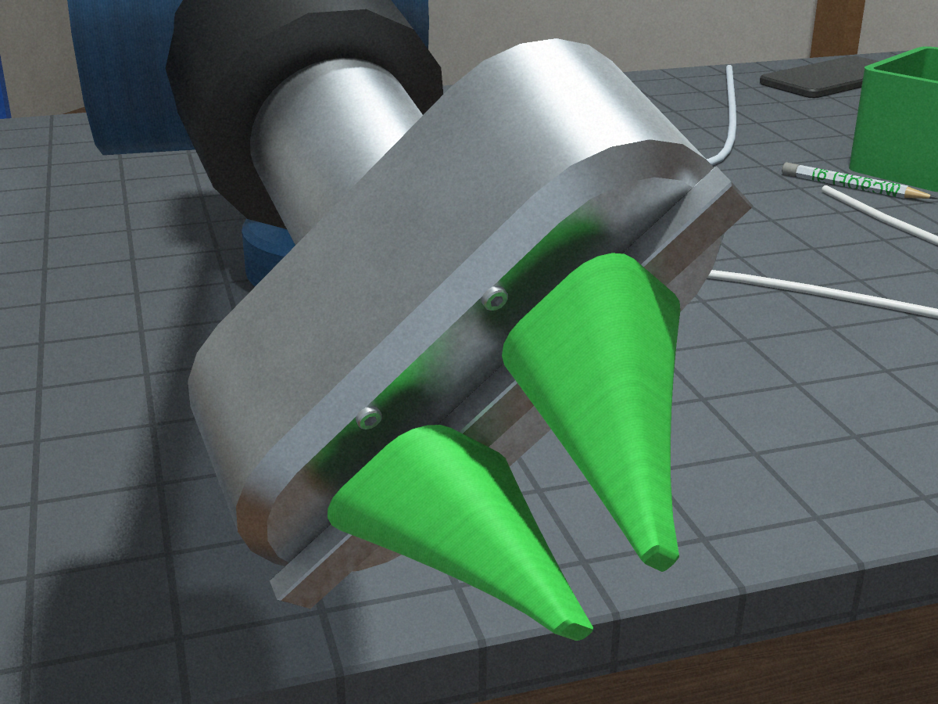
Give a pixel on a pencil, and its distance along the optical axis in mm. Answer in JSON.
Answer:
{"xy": [853, 181], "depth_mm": 860}

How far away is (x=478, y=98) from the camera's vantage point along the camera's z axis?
0.231 metres

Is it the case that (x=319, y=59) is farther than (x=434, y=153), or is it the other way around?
(x=319, y=59)

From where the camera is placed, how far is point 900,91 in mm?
852

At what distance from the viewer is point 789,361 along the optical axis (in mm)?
623

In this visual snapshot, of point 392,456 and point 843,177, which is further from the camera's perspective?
point 843,177

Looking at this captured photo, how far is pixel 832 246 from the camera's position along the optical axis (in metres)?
0.765

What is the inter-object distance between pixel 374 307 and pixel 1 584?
0.979ft

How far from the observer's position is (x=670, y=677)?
1670mm

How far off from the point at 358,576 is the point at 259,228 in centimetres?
29.5

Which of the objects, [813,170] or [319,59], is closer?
[319,59]

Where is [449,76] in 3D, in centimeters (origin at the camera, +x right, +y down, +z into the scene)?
(-6.8, -97.2, 416.7)

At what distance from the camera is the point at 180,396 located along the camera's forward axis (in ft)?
1.930

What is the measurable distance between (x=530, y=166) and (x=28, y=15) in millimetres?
4168

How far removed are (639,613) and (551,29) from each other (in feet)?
12.016

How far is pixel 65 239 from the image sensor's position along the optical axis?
77.3 cm

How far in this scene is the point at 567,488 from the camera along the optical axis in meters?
0.517

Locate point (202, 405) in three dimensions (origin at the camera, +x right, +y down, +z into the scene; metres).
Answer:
(-0.057, 0.011, 0.253)
